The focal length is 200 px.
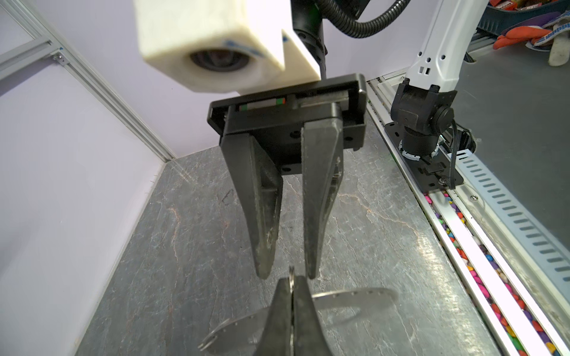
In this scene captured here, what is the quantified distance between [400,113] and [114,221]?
762mm

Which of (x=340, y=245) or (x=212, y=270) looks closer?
(x=340, y=245)

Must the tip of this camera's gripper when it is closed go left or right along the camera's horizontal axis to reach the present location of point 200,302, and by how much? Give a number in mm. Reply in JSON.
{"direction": "left", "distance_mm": 168}

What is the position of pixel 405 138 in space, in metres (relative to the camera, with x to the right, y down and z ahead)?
(0.242, -0.071, 0.412)

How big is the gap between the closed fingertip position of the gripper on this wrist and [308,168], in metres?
0.056

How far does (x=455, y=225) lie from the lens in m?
0.332

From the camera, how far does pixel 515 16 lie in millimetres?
523

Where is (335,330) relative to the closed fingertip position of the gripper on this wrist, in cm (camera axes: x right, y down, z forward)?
(7.0, 16.3, 19.8)

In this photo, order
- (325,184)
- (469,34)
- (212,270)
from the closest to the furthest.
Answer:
(325,184) → (469,34) → (212,270)

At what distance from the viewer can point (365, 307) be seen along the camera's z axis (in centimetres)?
29.7

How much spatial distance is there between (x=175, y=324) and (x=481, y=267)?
0.516 metres

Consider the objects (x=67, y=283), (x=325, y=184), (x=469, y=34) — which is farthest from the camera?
(x=67, y=283)

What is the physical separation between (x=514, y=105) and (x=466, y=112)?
0.277ft

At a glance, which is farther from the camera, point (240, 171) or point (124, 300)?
point (124, 300)

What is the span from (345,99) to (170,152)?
843 mm

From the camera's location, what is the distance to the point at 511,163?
35.9 centimetres

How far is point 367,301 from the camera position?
30.0 cm

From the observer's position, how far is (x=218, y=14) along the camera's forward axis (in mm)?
44

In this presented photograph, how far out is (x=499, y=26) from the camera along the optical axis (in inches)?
21.95

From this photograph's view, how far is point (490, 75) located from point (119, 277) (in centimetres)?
103.5

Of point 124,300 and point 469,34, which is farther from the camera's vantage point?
point 124,300

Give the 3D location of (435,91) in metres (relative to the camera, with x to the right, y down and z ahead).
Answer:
(0.235, -0.125, 0.319)

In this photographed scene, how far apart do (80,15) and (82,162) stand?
1.117 ft

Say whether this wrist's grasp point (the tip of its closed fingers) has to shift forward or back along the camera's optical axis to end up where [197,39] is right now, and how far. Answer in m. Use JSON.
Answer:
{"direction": "back", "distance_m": 0.050}

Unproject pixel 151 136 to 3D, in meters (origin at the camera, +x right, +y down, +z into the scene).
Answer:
(-0.497, -0.132, 0.729)

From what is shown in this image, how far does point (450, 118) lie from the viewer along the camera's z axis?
33.3 centimetres

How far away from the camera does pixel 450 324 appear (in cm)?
26.0
